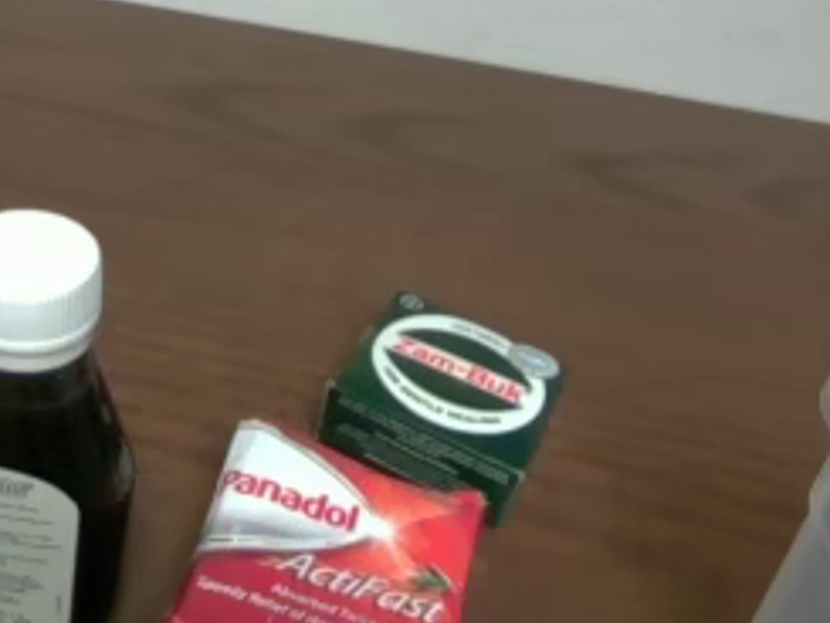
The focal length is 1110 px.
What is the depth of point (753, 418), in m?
0.396
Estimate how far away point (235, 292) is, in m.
0.407
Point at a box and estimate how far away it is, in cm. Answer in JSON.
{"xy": [438, 401], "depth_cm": 33.1}
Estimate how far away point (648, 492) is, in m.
0.355
